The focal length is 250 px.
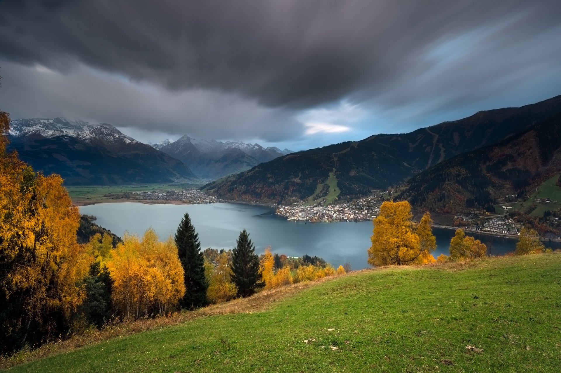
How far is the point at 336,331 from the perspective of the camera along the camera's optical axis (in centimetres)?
1390

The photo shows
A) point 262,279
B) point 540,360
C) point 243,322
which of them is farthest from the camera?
point 262,279

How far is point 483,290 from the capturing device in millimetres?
17359

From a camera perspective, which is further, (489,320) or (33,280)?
(33,280)

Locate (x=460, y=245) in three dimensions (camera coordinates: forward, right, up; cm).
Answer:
(6097, 4316, -1408)

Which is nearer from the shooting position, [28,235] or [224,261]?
[28,235]

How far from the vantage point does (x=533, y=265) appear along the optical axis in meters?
21.0

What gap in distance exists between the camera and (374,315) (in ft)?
51.6

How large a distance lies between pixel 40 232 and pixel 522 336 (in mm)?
29930

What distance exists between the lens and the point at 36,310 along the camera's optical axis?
19.4 m

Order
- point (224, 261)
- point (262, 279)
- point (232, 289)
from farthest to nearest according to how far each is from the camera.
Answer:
point (224, 261) > point (262, 279) > point (232, 289)

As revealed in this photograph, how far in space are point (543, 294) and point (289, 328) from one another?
1525 cm

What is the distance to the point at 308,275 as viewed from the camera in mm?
55219

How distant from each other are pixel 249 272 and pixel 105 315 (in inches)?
741

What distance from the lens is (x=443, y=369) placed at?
9469 mm

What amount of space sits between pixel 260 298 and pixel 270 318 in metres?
8.41

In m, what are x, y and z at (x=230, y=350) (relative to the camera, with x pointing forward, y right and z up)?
(12.59, -2.46, -8.16)

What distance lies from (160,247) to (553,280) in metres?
36.3

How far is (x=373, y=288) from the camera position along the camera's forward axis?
72.8 ft

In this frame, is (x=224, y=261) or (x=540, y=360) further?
(x=224, y=261)

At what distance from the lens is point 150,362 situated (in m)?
12.2

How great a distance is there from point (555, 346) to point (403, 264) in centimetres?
2831

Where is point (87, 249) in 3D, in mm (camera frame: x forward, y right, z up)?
(44219, -33698, -11029)
